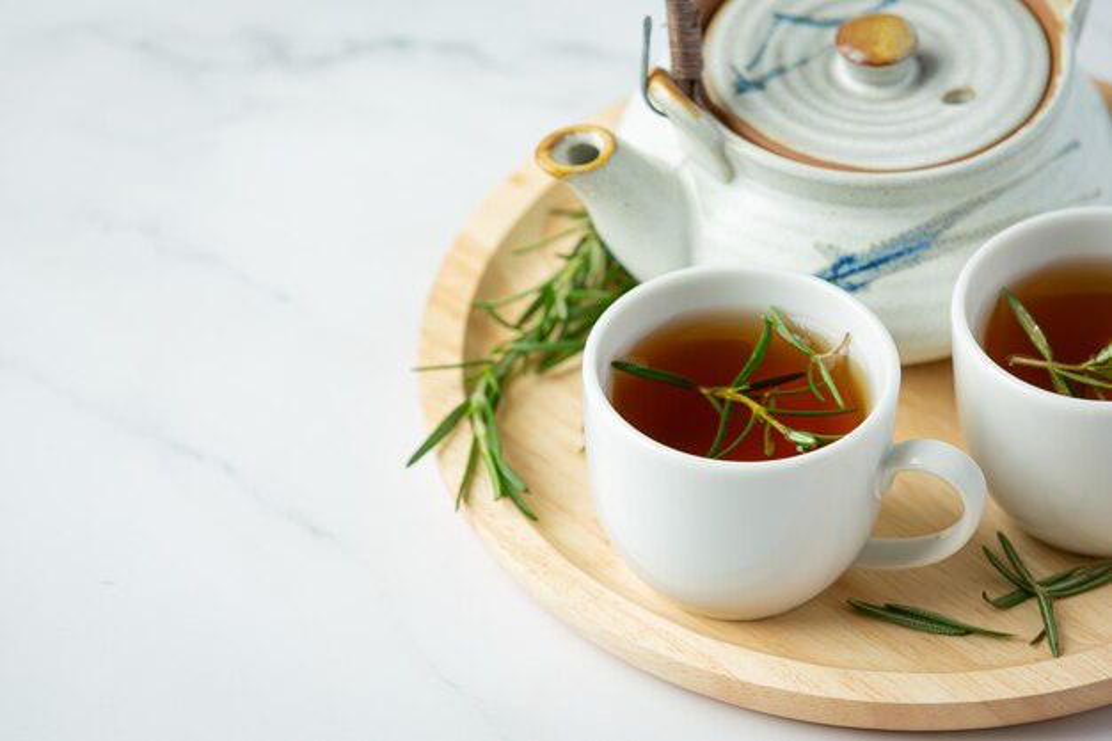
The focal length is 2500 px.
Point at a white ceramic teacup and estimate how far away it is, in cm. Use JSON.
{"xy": [761, 500], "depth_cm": 59.4}
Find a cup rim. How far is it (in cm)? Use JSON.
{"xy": [743, 274], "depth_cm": 63.5}
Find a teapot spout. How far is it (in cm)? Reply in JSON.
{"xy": [622, 196], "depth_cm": 67.3}
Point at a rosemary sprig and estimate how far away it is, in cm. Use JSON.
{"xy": [528, 350], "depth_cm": 71.1}
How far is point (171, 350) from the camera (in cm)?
77.1
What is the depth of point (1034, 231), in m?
0.647
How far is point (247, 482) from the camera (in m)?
0.720
